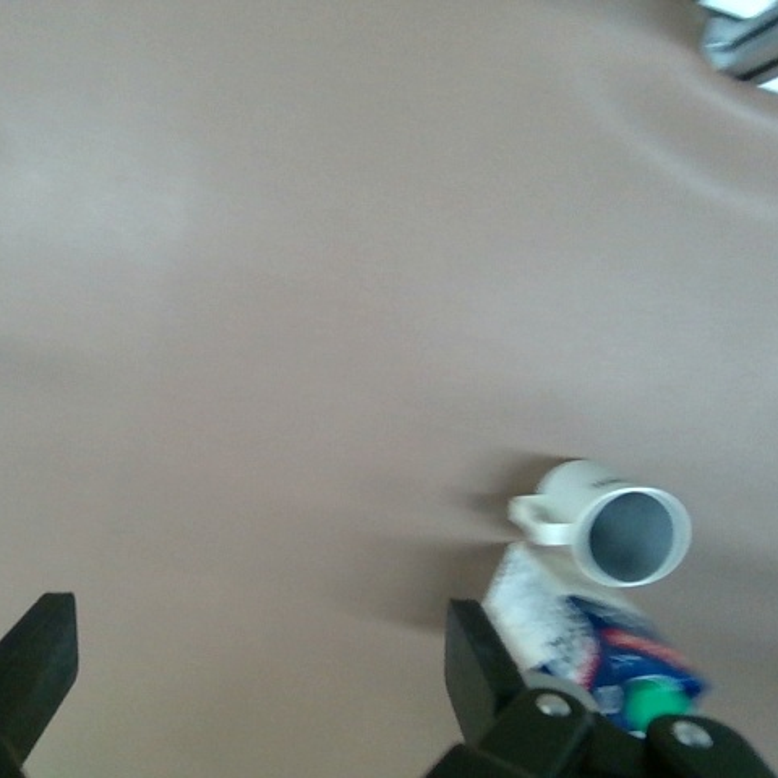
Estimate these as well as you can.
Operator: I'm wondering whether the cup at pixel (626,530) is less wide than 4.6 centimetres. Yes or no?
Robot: no
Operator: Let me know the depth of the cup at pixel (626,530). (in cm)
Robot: 54.2 centimetres
